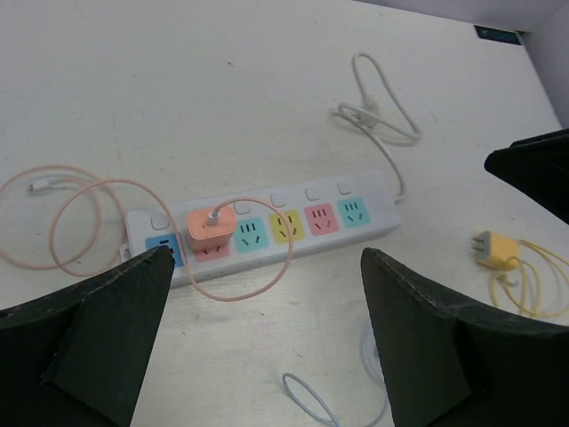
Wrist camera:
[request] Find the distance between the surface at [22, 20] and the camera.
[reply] Estimated at 41.3 centimetres.
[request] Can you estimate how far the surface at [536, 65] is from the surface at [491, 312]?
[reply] Roughly 84.8 centimetres.
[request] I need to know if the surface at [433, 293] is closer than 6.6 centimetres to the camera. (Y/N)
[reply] N
